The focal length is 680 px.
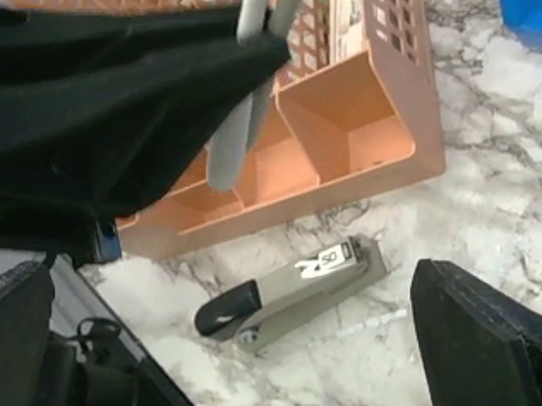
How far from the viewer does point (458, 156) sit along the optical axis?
1.573 feet

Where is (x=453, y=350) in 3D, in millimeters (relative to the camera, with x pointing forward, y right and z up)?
(121, 32, -26)

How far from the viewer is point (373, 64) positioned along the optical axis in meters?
0.44

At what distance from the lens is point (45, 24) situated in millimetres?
198

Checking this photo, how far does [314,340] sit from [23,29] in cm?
37.8

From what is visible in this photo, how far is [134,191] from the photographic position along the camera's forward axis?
0.23 m

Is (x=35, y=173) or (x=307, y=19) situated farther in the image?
(x=307, y=19)

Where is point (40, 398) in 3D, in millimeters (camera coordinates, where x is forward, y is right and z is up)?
(548, -188, -159)

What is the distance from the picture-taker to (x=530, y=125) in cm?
44.8

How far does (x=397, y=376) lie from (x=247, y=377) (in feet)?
0.47

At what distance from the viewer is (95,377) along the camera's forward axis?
1.992 feet

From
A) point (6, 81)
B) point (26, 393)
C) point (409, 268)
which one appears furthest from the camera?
point (409, 268)

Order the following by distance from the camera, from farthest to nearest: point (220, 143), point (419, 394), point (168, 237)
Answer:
point (168, 237)
point (419, 394)
point (220, 143)

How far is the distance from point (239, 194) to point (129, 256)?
0.22m

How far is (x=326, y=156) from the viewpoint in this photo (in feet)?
1.70

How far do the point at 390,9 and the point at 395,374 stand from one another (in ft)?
0.85

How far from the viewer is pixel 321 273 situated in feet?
1.59

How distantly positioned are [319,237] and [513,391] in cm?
45.3

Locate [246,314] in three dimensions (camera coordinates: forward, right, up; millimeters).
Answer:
(510, -19, -84)

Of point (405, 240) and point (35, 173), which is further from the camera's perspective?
point (405, 240)

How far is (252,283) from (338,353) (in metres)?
0.08

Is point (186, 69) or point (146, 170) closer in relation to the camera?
point (186, 69)

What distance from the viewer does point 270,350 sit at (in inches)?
21.72
